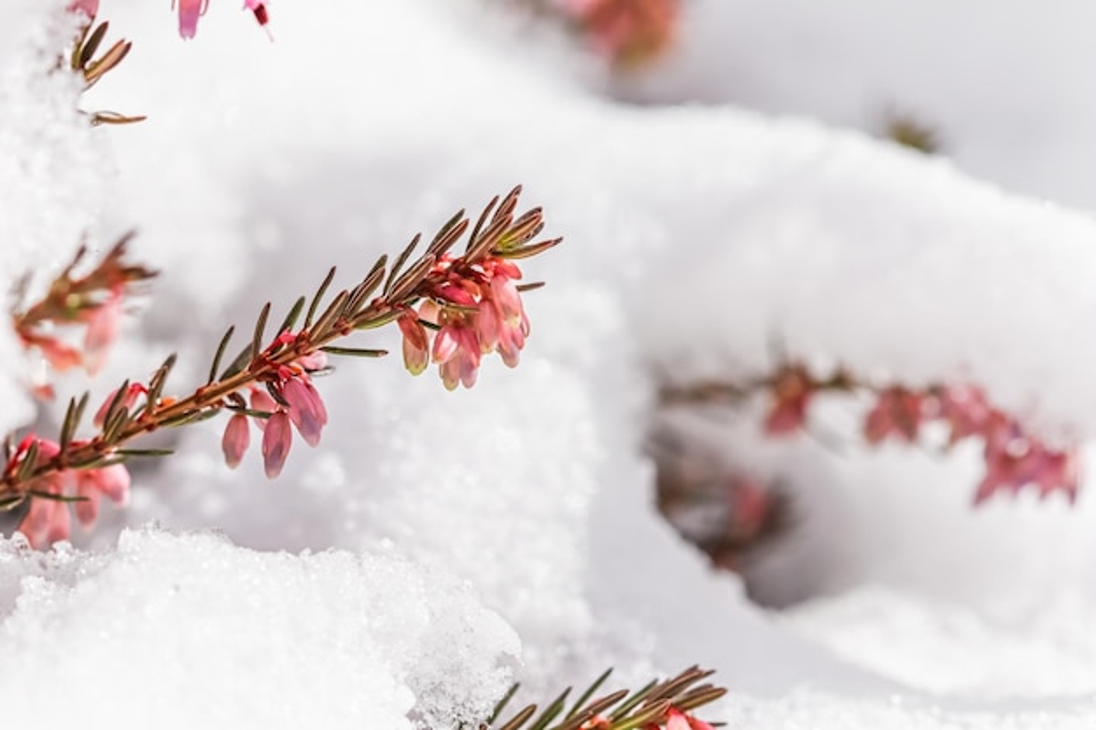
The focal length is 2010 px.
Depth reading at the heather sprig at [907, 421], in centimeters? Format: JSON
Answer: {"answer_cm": 23.2}
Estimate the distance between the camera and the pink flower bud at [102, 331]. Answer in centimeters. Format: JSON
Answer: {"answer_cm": 17.6}
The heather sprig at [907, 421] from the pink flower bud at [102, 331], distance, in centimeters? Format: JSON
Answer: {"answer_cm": 9.9}
